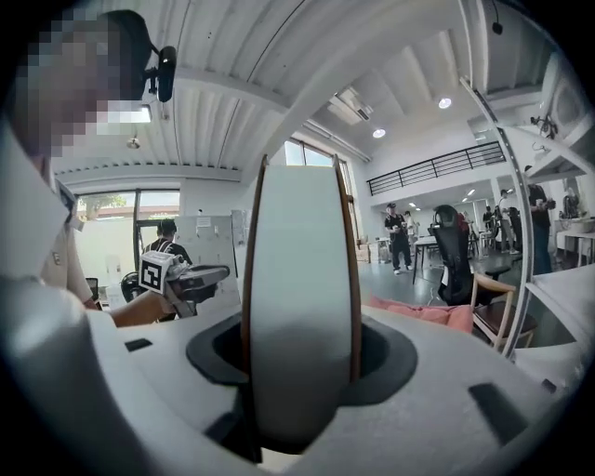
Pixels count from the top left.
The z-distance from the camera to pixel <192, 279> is 23.2 centimetres.
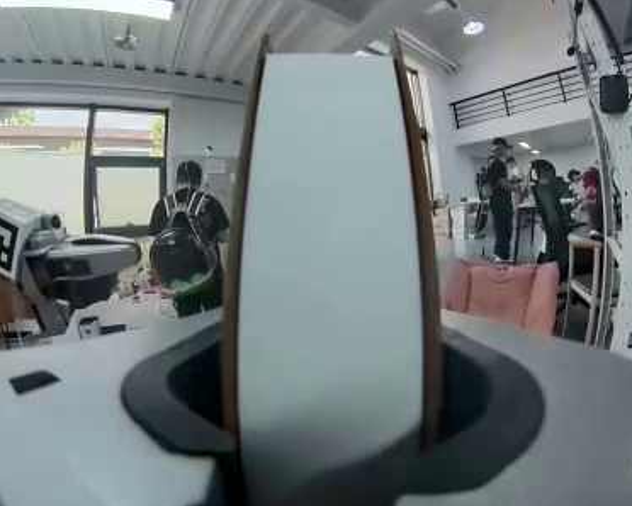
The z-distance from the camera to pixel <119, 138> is 256.3 centimetres.
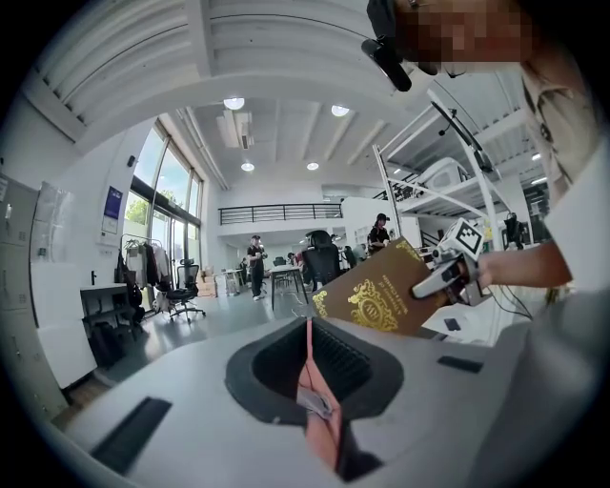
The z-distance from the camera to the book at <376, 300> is 21.2 centimetres.
